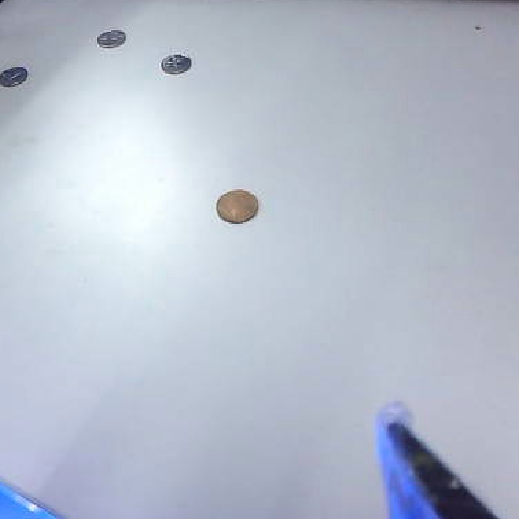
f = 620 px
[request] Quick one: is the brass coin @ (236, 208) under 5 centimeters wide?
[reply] Yes
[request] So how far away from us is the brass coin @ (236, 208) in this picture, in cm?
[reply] ~29.7 centimeters
